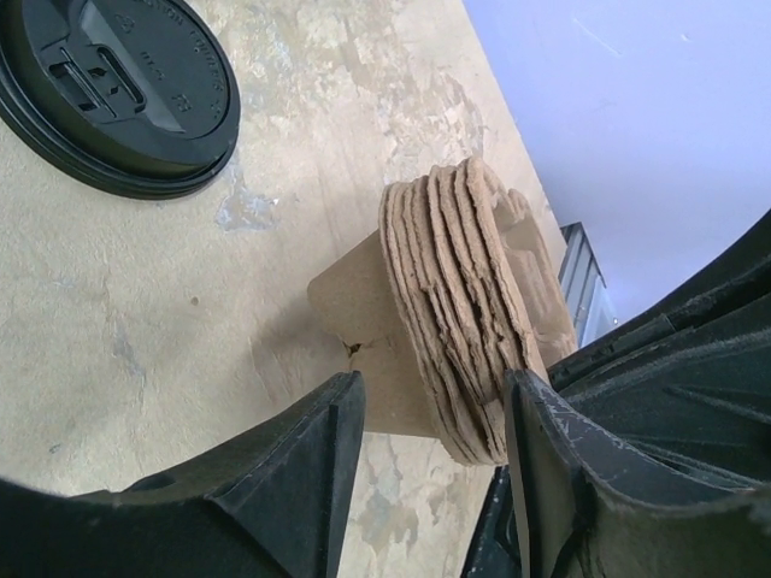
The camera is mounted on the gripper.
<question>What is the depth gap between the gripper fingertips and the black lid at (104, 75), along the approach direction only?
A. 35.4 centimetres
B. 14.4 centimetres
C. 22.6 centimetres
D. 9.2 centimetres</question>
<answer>D. 9.2 centimetres</answer>
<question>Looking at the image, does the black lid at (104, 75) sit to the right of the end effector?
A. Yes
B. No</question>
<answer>B. No</answer>
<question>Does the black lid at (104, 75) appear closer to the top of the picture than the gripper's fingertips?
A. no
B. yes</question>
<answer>B. yes</answer>
